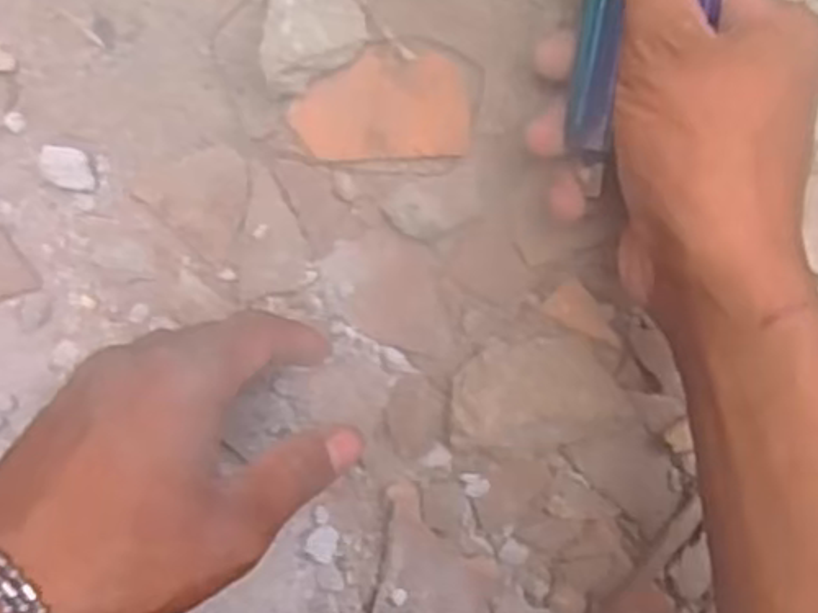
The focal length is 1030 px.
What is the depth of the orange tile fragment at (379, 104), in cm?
42.0
